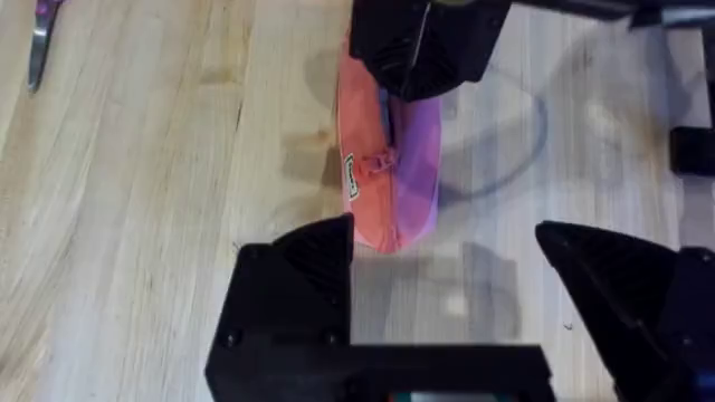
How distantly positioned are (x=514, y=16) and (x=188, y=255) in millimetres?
399

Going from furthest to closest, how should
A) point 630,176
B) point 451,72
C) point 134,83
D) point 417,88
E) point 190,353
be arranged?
point 134,83, point 630,176, point 190,353, point 417,88, point 451,72

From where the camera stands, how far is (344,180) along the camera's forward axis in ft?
1.128

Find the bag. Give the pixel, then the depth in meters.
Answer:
(391, 190), 0.286 meters

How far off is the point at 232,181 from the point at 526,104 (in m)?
0.292

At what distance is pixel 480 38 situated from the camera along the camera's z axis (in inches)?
8.95

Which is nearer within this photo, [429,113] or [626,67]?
[429,113]

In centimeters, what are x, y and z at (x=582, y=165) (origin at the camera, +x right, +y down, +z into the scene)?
(21.2, -3.7, 37.9)

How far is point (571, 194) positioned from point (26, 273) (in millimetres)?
503

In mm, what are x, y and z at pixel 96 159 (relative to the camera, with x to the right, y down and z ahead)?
(-249, -45, 394)

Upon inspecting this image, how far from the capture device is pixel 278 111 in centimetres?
40.0

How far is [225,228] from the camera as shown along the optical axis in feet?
1.229

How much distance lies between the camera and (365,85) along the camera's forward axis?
0.314 meters

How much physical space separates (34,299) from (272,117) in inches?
10.63

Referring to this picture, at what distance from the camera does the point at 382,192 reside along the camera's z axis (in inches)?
11.47

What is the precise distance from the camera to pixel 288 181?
38.3cm

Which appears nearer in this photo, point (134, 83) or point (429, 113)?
point (429, 113)

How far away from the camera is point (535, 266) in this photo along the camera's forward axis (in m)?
0.359
